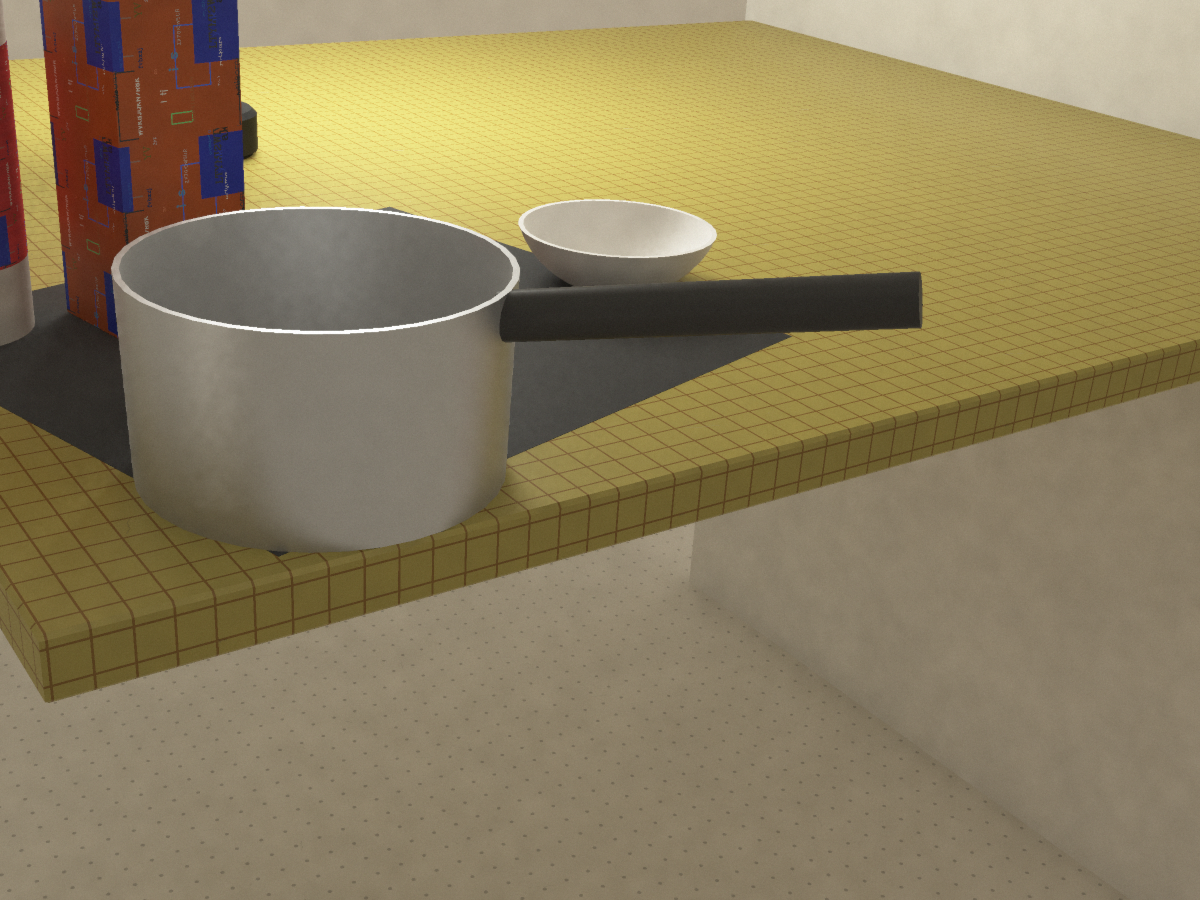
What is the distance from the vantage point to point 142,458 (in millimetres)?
629

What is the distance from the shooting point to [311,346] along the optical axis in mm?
571

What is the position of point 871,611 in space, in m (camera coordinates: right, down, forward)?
(0.349, 0.208, 1.950)

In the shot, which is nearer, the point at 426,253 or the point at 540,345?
the point at 426,253

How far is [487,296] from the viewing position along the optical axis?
2.283 ft

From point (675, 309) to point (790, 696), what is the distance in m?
1.478

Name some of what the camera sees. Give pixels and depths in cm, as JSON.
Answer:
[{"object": "bowl", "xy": [617, 238], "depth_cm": 98.0}]

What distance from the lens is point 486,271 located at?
693 mm

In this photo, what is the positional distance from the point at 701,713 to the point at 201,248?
137.7 cm

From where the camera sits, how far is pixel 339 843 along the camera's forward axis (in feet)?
5.548

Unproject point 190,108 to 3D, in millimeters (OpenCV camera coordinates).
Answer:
(-209, -174, 774)

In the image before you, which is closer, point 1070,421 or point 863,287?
point 863,287

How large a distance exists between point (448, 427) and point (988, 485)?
4.061 feet

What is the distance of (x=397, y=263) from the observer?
726mm

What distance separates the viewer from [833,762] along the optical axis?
188.5 cm

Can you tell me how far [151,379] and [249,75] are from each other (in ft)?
2.970

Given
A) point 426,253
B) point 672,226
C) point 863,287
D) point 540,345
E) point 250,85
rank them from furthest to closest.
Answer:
point 250,85
point 672,226
point 540,345
point 426,253
point 863,287

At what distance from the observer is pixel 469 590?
221.1 centimetres
